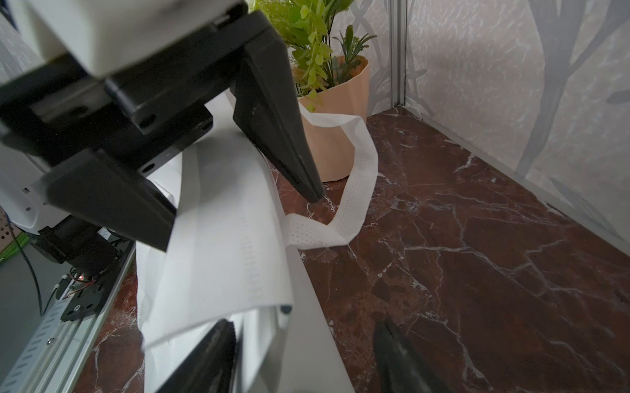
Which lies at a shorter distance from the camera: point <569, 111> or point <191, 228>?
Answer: Point <191, 228>
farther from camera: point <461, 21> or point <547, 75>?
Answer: Point <461, 21>
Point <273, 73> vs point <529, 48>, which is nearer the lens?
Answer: Point <273, 73>
